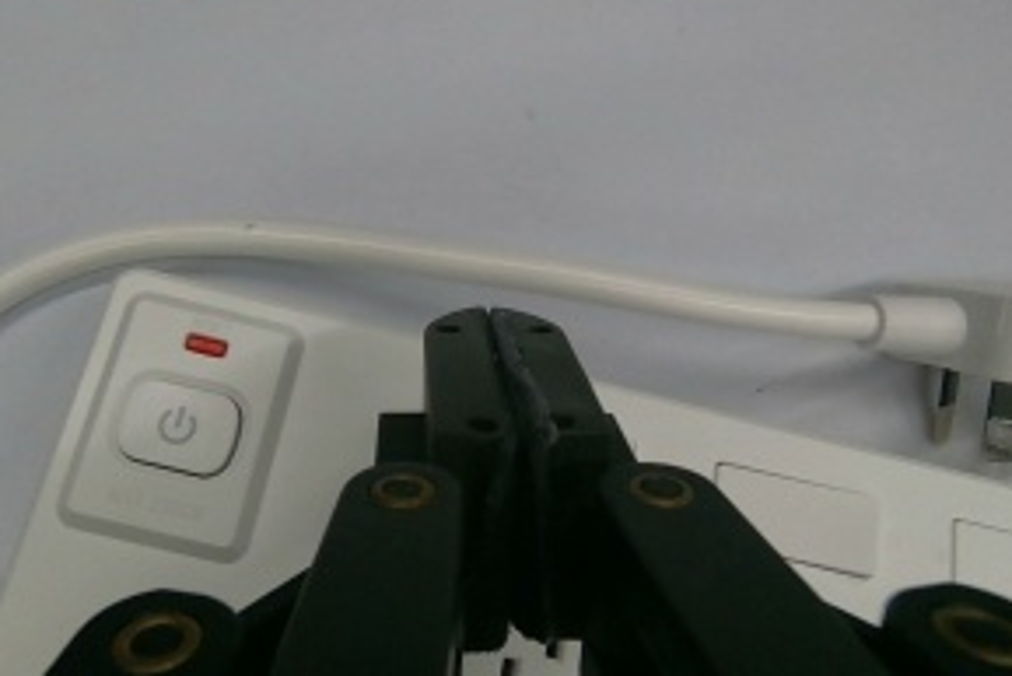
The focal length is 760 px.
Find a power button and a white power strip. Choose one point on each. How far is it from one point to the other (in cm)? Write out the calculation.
Power button: at (180, 422), depth ≈ 11.8 cm
White power strip: at (194, 485), depth ≈ 11.7 cm
Difference in the image plane ≈ 1.0 cm
Depth difference = 11.8 − 11.7 = 0.1 cm
Total distance = √(difference in the image plane² + depth difference²) = √(1.0² + 0.1²) = 1.0 cm
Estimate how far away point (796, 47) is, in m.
0.187
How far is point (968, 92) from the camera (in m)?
0.190
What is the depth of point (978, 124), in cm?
18.8
